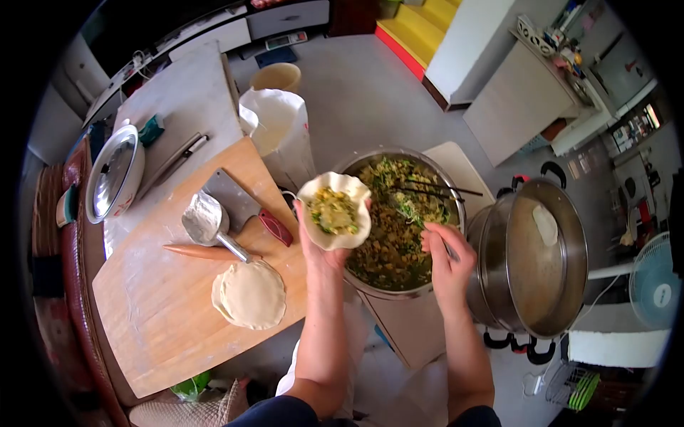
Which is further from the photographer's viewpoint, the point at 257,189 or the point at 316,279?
the point at 257,189

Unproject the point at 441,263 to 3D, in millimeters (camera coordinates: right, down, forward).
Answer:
(119, 55, 281)

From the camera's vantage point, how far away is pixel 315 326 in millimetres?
318

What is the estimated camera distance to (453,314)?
0.283 meters

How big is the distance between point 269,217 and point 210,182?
223 mm

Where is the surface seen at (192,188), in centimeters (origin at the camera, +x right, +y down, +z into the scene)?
(-45.4, -9.8, 48.9)

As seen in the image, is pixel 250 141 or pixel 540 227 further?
pixel 250 141

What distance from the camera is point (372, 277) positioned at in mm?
483

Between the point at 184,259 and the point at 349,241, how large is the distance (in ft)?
1.463

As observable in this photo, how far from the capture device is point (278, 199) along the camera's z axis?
497 mm

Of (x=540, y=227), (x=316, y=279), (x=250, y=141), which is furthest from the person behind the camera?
(x=250, y=141)

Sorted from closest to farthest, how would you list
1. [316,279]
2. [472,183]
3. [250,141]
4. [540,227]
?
[316,279] → [540,227] → [250,141] → [472,183]

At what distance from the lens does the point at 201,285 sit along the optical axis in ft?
1.389

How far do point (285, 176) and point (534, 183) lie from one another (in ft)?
2.361

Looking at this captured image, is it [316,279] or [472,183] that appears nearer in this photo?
[316,279]

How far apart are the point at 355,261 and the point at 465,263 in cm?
26.1

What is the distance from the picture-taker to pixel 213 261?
445 mm

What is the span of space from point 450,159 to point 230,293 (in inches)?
27.87

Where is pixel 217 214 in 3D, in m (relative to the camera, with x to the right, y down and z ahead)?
(-0.340, -0.021, 0.467)

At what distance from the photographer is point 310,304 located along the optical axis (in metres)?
0.332

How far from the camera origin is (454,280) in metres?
0.271

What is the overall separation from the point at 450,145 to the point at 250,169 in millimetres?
604

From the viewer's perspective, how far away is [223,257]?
0.442m
